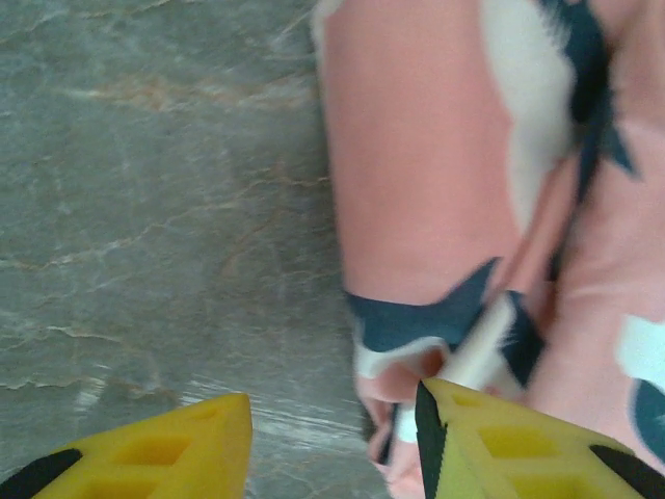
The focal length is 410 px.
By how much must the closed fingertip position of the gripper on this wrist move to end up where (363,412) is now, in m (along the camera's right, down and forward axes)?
(0.013, 0.029, 0.066)

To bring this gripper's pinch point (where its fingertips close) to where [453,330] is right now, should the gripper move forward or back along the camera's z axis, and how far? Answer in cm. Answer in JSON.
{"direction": "forward", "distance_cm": 2.7}

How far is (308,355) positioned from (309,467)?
1.88 inches

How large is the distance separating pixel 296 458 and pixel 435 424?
4.00 inches

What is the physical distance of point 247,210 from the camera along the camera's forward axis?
140 millimetres

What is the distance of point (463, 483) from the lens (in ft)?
0.204

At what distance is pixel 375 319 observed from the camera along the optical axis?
0.120 metres

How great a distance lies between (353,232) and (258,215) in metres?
0.039

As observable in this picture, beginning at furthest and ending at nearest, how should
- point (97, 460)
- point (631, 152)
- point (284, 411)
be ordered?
1. point (284, 411)
2. point (631, 152)
3. point (97, 460)

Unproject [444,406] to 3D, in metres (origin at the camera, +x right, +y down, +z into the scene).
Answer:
(0.022, 0.029, 0.077)

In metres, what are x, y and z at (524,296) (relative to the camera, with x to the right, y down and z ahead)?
(0.059, 0.014, 0.122)

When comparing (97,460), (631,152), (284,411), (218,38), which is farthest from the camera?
(284,411)

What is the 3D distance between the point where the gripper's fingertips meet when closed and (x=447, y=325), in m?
0.045

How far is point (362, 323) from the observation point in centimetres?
12.2

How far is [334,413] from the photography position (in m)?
0.158

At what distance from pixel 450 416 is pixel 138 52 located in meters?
0.134

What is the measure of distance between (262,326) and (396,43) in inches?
3.98

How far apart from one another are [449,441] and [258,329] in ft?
0.301

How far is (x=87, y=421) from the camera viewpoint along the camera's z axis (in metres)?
0.146

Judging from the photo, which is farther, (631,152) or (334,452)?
(334,452)

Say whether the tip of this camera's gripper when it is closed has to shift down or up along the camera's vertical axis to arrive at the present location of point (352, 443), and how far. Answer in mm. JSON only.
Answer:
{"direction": "down", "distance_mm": 42}

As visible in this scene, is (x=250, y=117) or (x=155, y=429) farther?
(x=250, y=117)

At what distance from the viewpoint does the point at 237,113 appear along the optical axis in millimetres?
134

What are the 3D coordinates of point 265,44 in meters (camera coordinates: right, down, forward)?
(-0.020, -0.067, 0.131)

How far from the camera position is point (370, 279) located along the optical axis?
0.387ft

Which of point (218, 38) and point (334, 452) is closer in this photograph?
point (218, 38)

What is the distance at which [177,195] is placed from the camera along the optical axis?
0.136 metres
